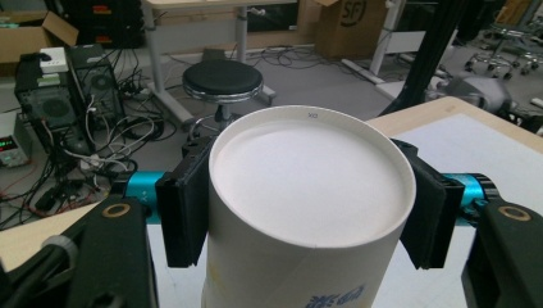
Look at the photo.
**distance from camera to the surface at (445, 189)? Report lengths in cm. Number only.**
7.4

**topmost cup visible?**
Yes.

